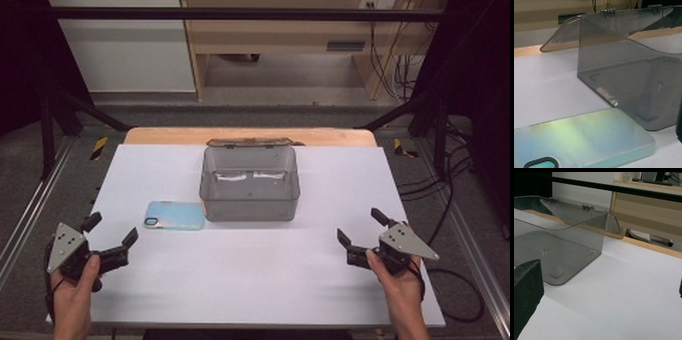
What is the depth value of the phone at pixel (x=580, y=146)?
10.3 inches
What is the depth value of the spot at pixel (x=595, y=36)?
13.0 inches
What is the depth value of the spot at pixel (x=661, y=21)?
18.7 inches
What is the depth value of the spot at pixel (x=631, y=101)?
11.8 inches
What is the depth value of the spot at pixel (x=591, y=147)?
10.3 inches
What is the depth value of the spot at pixel (x=668, y=42)?
20.2 inches
Range to the spot at pixel (x=577, y=90)?
14.2 inches
From this vantage point, how far off is the spot at pixel (x=538, y=117)?
11.5 inches
